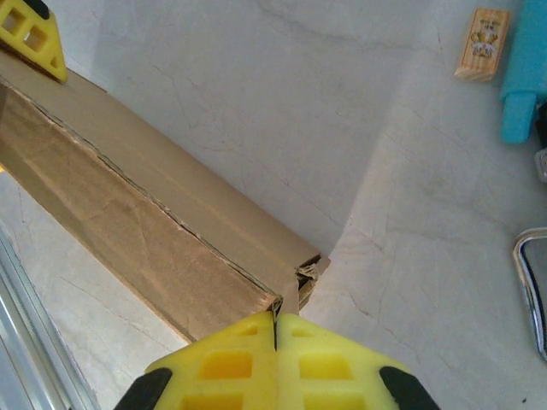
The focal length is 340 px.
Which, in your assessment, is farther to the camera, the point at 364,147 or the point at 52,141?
the point at 364,147

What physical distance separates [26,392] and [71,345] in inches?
2.26

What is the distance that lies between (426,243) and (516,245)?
64mm

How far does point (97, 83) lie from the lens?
0.358 meters

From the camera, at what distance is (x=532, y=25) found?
0.266 m

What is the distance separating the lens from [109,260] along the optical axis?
149 mm

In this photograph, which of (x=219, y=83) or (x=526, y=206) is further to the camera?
(x=219, y=83)

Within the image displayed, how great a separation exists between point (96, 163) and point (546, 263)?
315 mm

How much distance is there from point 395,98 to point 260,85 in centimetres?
12.6

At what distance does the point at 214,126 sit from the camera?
12.83 inches

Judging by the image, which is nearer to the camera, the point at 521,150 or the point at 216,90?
the point at 521,150

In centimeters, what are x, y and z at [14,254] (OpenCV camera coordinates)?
(-25.8, 4.8, 33.6)

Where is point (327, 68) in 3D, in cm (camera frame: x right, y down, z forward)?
(5.5, -13.1, 31.8)

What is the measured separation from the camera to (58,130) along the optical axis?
15.9 cm

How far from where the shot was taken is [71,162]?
15.7cm

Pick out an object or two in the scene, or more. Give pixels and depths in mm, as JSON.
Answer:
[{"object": "small wooden block", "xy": [484, 44], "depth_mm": 283}, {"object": "box", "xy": [128, 179], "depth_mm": 142}]

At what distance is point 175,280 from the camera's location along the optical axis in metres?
0.133

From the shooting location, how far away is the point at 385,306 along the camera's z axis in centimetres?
27.1
